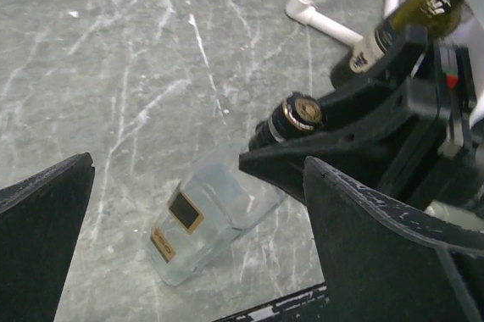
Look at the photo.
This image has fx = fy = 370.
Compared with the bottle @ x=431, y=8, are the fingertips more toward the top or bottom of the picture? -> bottom
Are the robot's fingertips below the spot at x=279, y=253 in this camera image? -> no
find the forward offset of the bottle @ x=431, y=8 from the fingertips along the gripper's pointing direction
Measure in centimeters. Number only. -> 32
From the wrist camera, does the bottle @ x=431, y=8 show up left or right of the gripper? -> right
